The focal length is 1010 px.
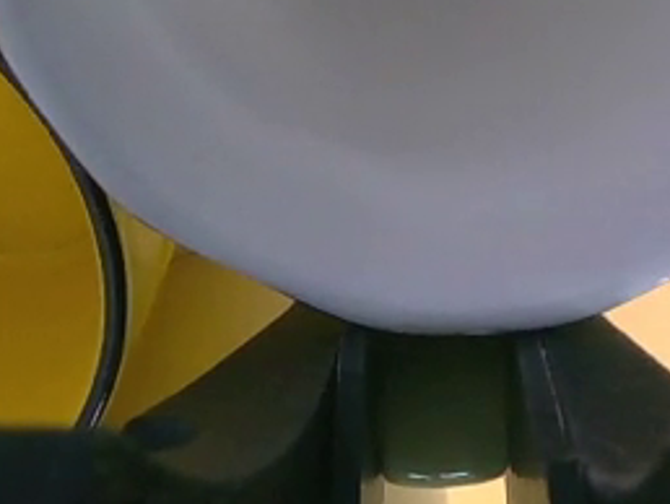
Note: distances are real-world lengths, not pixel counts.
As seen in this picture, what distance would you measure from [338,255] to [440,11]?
2.7 centimetres

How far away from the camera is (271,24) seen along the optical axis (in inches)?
3.86

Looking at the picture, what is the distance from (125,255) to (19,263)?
0.091 m

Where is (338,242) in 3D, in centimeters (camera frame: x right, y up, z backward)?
(0.0, 0.1, -9.7)

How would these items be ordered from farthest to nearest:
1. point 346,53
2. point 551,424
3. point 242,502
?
point 346,53 → point 551,424 → point 242,502

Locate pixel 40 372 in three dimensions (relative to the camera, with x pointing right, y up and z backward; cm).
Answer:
(-4.8, -1.9, -17.7)

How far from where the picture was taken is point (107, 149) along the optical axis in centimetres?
9.4

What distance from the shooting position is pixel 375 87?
0.099m

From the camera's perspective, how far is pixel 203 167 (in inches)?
3.76

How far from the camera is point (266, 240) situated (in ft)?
0.315

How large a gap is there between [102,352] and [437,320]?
5.4 cm

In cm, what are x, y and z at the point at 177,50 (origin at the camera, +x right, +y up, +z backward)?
(-1.5, 1.9, -9.5)

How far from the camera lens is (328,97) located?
98 millimetres

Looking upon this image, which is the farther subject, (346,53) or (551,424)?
(346,53)

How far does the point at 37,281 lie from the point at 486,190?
0.135 metres

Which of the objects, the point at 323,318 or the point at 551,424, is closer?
the point at 551,424

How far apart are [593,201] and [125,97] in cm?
4.4

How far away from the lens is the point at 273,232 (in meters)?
0.096

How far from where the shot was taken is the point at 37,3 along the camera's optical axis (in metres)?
0.091

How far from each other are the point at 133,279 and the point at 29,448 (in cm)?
10.0

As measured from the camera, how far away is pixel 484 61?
0.099 m

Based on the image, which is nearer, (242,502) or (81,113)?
(242,502)

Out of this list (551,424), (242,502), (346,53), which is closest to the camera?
(242,502)
